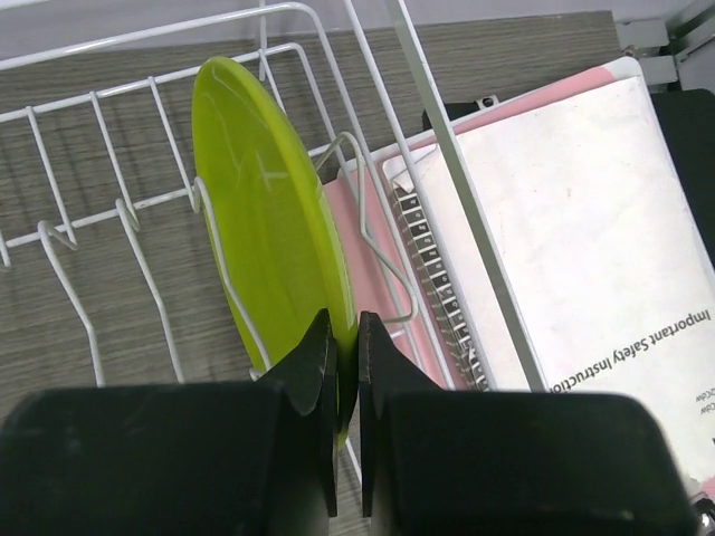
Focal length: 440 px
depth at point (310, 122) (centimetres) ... 26
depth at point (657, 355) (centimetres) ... 27
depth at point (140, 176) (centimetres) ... 24
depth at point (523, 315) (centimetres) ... 25
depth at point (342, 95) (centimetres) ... 25
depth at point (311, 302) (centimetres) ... 16
